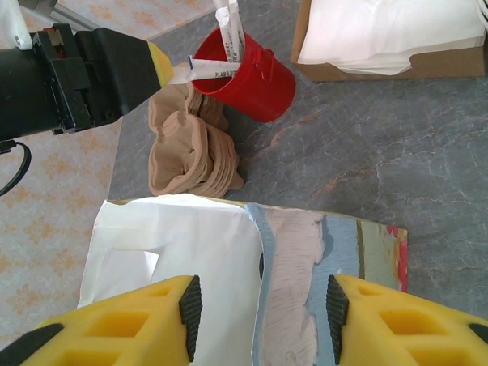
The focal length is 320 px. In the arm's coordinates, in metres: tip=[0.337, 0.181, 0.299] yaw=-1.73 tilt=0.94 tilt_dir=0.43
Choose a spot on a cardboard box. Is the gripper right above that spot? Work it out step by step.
Cardboard box: at (466, 62)
Where the gripper would land: (438, 269)
Gap right in the image: about 0.059 m
Gap up in the image: about 0.191 m
Image right, in the arm's axes = (cos(yaw), sin(yaw)) = (cos(-1.73), sin(-1.73)) = (-0.159, -0.987)
Image up, in the arm's axes = (-sin(yaw), cos(yaw)) = (0.987, -0.159)
Move = gap right * image right + gap up * image up = 0.059 * (-0.159, -0.987) + 0.191 * (0.987, -0.159) = (0.179, -0.089) m
New position = tip + move = (0.337, 0.181) + (0.179, -0.089) = (0.516, 0.092) m
Distance to move = sqrt(0.179^2 + (-0.089)^2) = 0.200 m
Lined up (within 0.02 m)? 0.200 >= 0.02, so no
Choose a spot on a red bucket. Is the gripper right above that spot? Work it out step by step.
Red bucket: at (260, 91)
Where the gripper would land: (438, 269)
Gap right in the image: about -0.162 m
Gap up in the image: about 0.219 m
Image right, in the arm's axes = (cos(yaw), sin(yaw)) = (cos(-1.73), sin(-1.73)) = (-0.159, -0.987)
Image up, in the arm's axes = (-sin(yaw), cos(yaw)) = (0.987, -0.159)
Move = gap right * image right + gap up * image up = -0.162 * (-0.159, -0.987) + 0.219 * (0.987, -0.159) = (0.242, 0.125) m
New position = tip + move = (0.337, 0.181) + (0.242, 0.125) = (0.579, 0.306) m
Distance to move = sqrt(0.242^2 + 0.125^2) = 0.272 m
Lined up (within 0.02 m)? 0.272 >= 0.02, so no
